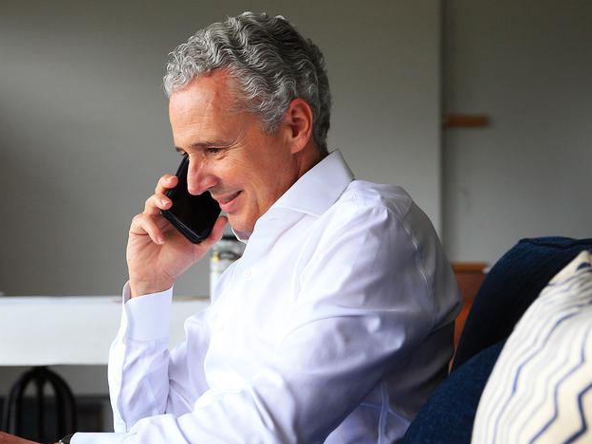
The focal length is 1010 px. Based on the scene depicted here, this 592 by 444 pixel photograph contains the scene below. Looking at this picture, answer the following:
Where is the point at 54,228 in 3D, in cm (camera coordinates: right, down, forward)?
(-118, 3, 486)

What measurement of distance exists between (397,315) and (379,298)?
0.03 meters

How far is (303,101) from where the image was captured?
1.54 metres

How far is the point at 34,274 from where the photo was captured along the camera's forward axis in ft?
15.9

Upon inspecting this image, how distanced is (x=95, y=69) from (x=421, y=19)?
1.61 meters

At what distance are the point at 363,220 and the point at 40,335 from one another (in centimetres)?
138

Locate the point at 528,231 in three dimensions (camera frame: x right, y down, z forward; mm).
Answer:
(1153, 47, 5205)

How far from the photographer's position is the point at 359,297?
1281 millimetres

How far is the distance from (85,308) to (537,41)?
3.41 m

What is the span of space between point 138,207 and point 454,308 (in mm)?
3668

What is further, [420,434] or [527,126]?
[527,126]

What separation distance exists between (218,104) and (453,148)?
378 centimetres

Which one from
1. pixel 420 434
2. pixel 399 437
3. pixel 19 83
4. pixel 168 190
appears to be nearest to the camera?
pixel 420 434

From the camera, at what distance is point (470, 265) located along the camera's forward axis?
203 inches

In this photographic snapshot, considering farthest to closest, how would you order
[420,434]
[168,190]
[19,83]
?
[19,83]
[168,190]
[420,434]

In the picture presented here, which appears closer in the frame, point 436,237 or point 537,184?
point 436,237

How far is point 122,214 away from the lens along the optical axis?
4917 millimetres

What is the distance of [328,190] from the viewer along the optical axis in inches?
59.6

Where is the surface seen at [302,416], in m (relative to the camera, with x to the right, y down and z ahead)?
(0.01, 0.24, 1.23)

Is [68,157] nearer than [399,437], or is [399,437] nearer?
[399,437]

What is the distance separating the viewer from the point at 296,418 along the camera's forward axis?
4.04 ft

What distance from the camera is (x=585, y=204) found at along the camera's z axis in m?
5.25

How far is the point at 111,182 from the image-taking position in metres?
4.90
